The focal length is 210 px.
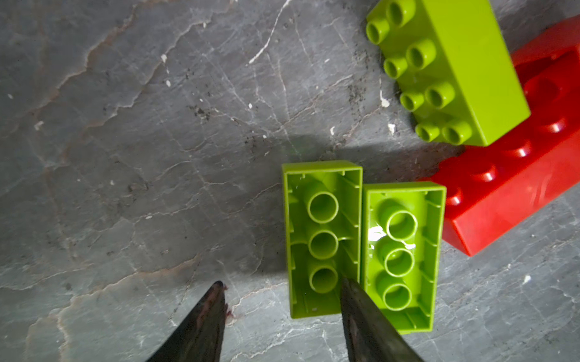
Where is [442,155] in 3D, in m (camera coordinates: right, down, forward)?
(0.080, -0.013, 0.114)

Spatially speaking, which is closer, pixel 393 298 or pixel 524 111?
pixel 524 111

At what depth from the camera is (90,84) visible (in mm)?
90

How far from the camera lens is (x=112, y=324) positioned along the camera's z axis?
4.54 inches

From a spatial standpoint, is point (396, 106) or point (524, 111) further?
point (396, 106)

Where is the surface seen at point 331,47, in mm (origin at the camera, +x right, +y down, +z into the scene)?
(19, -58, 97)

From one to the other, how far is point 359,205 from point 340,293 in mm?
41

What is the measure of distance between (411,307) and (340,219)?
0.178 ft

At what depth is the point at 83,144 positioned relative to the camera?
3.73 inches

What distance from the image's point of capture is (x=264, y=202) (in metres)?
0.11

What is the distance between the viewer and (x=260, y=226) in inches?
4.40

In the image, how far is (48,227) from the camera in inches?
3.98

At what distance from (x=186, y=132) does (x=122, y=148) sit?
0.098 feet

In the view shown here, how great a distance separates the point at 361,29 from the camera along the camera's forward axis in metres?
0.10

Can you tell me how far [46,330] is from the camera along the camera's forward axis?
0.11m

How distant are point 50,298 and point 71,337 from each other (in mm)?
24

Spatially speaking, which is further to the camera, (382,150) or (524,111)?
(382,150)

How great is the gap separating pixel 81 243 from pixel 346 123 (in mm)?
143

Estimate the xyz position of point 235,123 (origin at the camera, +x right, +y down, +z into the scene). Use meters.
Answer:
(-0.026, -0.025, 0.100)

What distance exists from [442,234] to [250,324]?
0.362ft

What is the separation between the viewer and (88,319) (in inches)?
4.46
